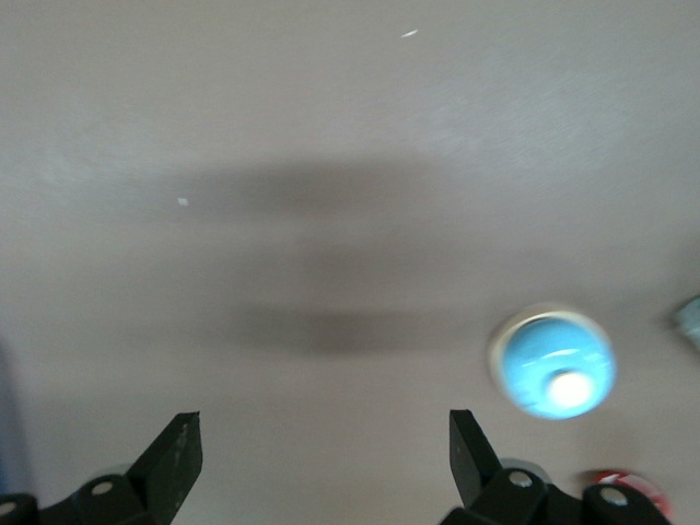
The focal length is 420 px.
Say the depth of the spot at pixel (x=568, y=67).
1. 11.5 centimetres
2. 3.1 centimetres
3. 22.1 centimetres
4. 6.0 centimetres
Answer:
3
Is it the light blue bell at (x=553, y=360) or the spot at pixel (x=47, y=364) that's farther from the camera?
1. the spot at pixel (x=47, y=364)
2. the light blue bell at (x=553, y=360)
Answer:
1
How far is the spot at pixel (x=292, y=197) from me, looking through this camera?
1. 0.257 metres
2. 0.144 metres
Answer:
1
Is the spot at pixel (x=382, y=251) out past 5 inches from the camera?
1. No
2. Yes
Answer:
2
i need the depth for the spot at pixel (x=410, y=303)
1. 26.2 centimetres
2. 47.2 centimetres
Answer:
1
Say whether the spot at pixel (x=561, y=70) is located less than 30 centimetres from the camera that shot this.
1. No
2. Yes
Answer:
2
